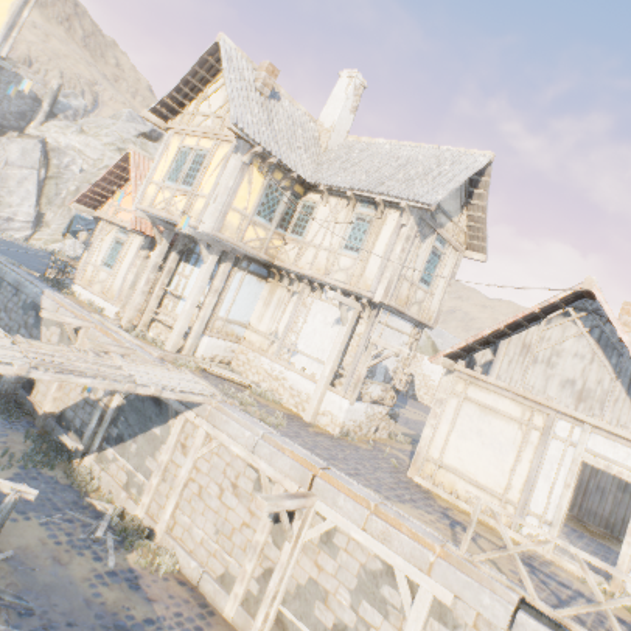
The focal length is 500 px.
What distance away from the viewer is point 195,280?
1802 cm

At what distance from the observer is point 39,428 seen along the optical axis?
55.0ft

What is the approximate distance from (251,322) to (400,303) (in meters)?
5.63

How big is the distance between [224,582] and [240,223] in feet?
31.2

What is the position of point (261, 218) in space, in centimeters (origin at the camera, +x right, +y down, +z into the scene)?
(-167, -323, 1631)

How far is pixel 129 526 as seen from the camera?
12.9 meters

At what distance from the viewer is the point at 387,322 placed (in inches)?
610

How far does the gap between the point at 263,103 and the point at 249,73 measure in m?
1.10

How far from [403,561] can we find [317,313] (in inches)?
342

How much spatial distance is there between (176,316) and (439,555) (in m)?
12.2

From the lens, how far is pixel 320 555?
33.4 feet

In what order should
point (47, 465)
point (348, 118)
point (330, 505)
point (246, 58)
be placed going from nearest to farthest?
point (330, 505), point (47, 465), point (246, 58), point (348, 118)

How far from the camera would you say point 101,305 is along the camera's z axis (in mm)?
20391

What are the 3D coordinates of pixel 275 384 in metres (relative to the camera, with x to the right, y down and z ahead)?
(-1.15, 2.11, 16.48)

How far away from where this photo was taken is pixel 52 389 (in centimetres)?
1688

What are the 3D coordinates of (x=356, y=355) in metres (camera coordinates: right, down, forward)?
(1.31, 1.12, 15.09)

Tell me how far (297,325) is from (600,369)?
9307mm

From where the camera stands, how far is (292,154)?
16466 millimetres

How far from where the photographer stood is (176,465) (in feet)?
43.2

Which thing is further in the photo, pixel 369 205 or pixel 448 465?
pixel 369 205

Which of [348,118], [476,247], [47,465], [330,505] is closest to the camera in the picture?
[330,505]

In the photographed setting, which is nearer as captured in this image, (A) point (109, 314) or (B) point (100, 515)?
(B) point (100, 515)

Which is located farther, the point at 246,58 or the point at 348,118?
the point at 348,118
